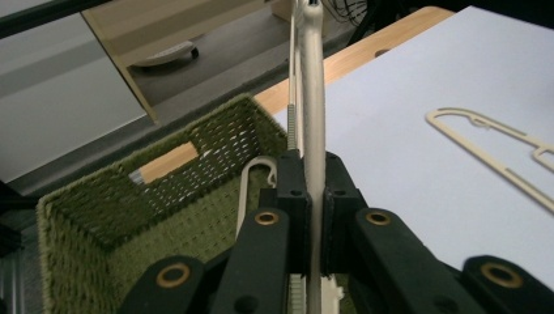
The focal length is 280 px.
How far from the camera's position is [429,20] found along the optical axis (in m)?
0.67

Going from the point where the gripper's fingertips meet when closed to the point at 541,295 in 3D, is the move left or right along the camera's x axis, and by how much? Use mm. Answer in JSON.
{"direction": "right", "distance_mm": 38}

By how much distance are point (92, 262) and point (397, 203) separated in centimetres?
37.4

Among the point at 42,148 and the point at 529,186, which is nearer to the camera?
the point at 529,186

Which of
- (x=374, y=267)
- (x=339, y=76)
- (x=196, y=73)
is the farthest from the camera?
(x=196, y=73)

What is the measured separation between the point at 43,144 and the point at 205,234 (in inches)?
51.65

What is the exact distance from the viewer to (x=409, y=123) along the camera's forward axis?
1.476ft

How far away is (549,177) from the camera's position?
35.9 centimetres

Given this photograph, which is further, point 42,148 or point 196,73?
point 196,73

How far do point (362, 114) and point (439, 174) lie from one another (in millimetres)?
155

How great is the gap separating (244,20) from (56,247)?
2.17 metres

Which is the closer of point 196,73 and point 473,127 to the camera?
point 473,127

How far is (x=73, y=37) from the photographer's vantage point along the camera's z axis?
43.06 inches

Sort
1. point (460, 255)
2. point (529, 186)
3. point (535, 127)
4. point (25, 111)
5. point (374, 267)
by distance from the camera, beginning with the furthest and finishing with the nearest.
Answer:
point (25, 111) → point (535, 127) → point (529, 186) → point (460, 255) → point (374, 267)

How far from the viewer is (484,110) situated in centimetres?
44.6

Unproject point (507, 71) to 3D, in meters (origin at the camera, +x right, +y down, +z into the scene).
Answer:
(0.407, -0.152, 0.497)

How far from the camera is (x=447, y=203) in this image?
1.167 feet

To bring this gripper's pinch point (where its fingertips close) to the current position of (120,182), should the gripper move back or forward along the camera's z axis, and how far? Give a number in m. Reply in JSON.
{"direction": "forward", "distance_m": 0.213}

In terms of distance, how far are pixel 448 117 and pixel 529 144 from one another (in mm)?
108

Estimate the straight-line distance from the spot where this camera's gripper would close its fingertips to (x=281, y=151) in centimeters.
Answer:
23.2

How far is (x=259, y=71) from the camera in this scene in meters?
1.67

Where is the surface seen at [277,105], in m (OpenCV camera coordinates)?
(0.001, -0.101, 0.552)

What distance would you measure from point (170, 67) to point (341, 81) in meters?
1.60

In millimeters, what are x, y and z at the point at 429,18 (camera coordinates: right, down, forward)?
(366, -332, 677)

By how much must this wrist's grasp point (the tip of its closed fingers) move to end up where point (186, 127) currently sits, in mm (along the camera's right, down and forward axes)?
(-118, -43, 224)

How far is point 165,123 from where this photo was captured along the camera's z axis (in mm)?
1484

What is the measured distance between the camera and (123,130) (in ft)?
4.66
